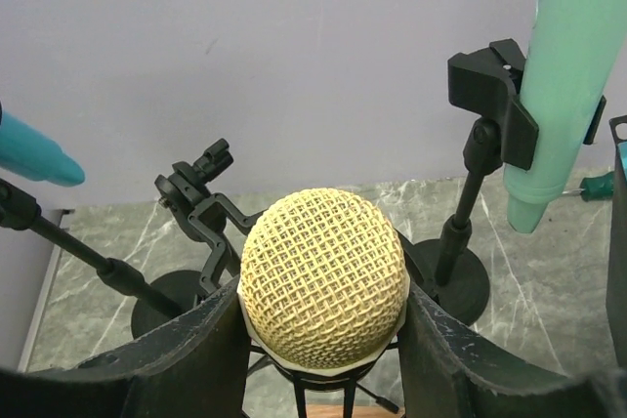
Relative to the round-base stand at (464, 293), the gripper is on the left.
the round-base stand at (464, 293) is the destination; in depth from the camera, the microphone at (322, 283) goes farther
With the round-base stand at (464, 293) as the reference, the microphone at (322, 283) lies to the left in the picture.
